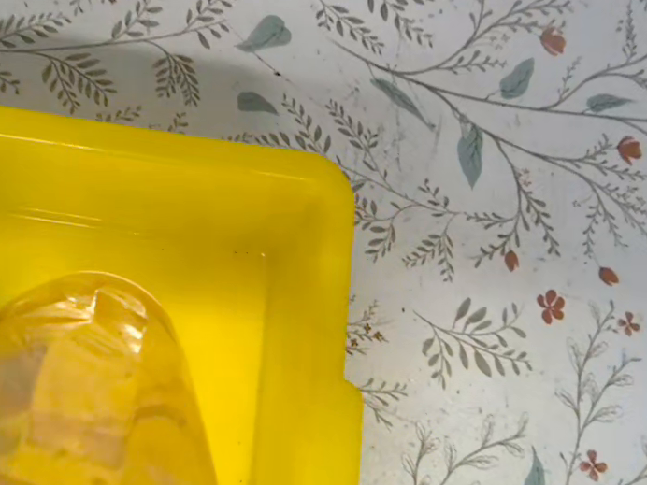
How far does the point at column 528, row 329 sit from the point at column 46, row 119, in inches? 10.4 in
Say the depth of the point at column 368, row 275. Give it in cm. 33.8 cm
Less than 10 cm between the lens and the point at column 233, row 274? no
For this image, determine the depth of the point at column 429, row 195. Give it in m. 0.358 m
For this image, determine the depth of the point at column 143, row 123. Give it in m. 0.325 m
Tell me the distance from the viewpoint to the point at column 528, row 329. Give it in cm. 35.4 cm
